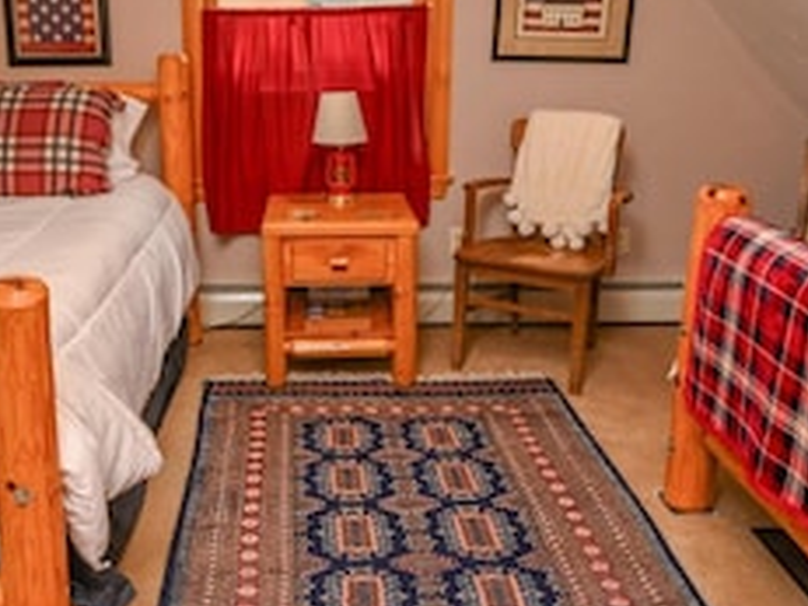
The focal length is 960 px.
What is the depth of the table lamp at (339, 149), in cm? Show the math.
Edge pixels: (346, 90), (333, 207)
Real size ≈ 39.0 cm
Apparent size = √((346 - 333)² + (207 - 90)²) = 118 px
Distance from the camera = focal length × real size / apparent size = 960 × 39.0 / 118 = 317.3 cm
